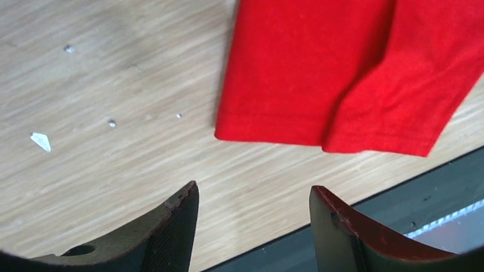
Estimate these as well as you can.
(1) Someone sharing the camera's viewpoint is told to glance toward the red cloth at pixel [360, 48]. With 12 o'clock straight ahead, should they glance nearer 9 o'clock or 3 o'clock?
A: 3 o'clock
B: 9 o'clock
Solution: A
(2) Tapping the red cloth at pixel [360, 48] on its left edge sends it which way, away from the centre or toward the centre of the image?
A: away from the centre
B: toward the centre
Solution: A
